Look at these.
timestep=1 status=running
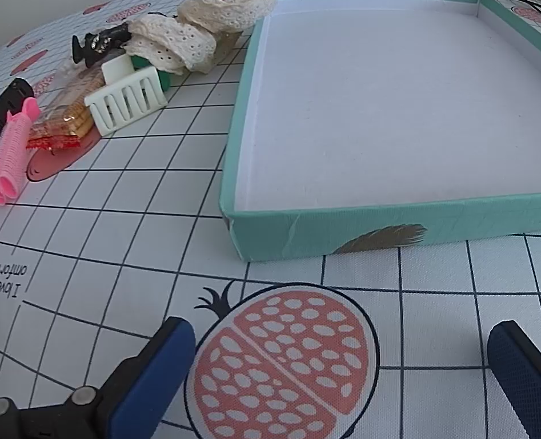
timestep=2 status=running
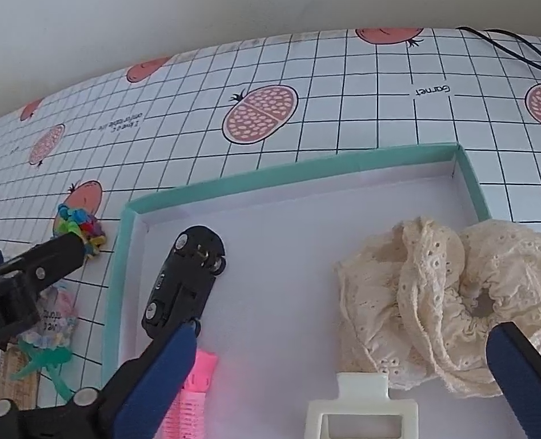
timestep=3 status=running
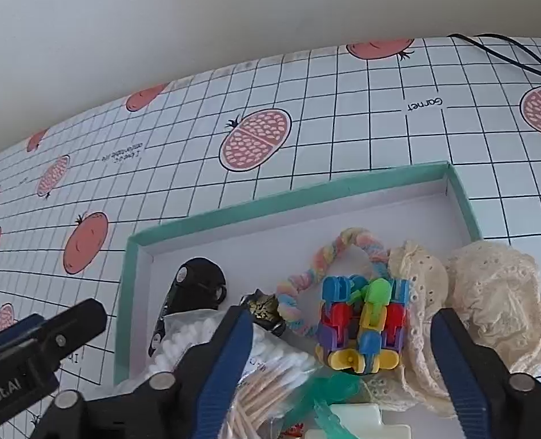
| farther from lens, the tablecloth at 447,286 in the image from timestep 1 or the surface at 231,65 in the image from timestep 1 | the surface at 231,65 in the image from timestep 1 |
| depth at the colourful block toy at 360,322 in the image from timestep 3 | 0.14 m |
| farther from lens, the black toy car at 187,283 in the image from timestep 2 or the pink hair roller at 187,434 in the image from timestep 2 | the black toy car |
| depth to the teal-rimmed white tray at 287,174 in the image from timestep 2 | 0.22 m |
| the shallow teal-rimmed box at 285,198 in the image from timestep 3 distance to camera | 0.22 m |
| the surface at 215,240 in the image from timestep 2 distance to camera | 0.22 m |
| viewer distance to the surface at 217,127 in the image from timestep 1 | 0.20 m |
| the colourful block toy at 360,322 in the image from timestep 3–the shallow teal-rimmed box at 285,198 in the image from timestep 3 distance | 0.10 m |
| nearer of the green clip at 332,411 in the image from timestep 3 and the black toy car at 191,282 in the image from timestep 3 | the green clip |
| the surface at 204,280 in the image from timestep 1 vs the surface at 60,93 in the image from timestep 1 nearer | the surface at 204,280 in the image from timestep 1 |
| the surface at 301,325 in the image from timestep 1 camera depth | 0.12 m |
